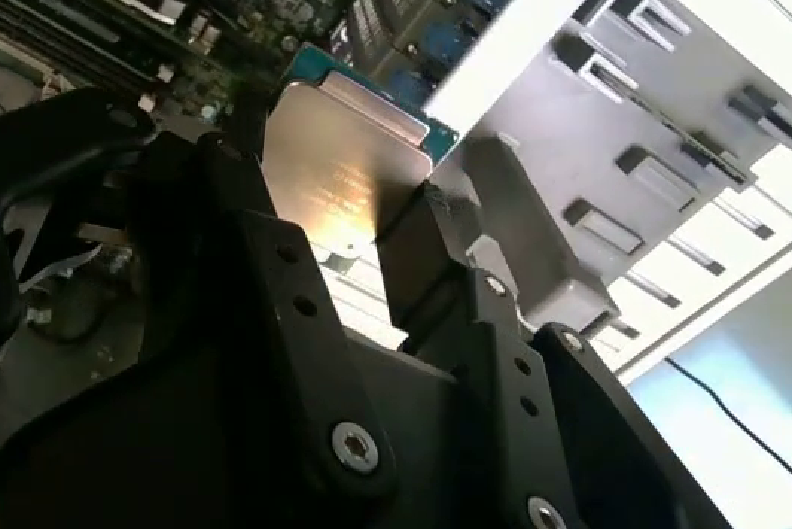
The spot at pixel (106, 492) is two hundred eighty millimetres above the table.
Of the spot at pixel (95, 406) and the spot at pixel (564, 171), the spot at pixel (95, 406) is higher.
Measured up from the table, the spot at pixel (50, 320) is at forty-six millimetres.
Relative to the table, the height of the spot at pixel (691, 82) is zero millimetres.
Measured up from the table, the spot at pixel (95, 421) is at two hundred seventy-two millimetres.
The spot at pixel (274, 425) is two hundred seventy-two millimetres above the table.
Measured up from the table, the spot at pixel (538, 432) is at two hundred sixty-six millimetres.
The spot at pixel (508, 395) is two hundred sixty millimetres above the table.
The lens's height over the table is three hundred twelve millimetres.
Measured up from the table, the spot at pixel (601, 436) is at two hundred fifty-six millimetres.
